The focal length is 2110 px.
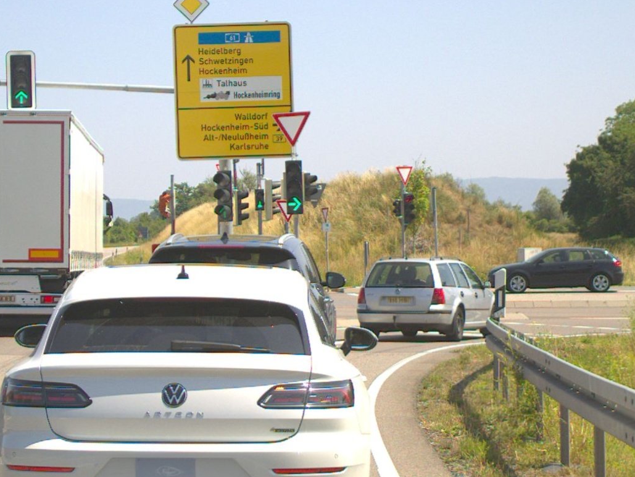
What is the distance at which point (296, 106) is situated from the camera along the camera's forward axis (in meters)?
47.5

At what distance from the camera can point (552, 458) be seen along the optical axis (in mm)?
15721

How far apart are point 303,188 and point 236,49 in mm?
3490

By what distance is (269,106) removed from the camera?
156 feet

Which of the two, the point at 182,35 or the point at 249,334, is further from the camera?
the point at 182,35

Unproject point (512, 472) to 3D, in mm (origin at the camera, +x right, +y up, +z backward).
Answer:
(1369, -1630, -14898)

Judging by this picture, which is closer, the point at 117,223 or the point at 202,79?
the point at 117,223

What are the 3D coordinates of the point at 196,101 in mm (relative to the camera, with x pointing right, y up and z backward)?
(-2709, 3035, -47320)

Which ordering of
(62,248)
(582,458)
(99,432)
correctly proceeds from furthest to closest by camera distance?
(62,248) → (582,458) → (99,432)

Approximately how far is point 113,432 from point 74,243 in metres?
27.6

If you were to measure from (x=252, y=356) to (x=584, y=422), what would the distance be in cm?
627

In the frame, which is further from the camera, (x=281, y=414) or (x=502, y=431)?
(x=502, y=431)

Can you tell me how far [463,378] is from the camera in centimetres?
2494

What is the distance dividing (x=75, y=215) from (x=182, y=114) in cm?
1097

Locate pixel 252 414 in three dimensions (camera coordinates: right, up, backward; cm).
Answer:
(-29, -77, -928)

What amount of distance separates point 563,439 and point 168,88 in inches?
1234

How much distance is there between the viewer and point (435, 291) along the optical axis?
116ft

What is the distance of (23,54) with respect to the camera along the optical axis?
46.9 m

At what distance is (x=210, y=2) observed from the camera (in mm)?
47382

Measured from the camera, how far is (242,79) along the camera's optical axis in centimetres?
4742

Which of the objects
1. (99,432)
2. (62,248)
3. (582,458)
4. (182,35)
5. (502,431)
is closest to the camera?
(99,432)

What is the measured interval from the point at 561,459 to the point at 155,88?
1282 inches

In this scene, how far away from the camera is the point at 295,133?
47.5 metres
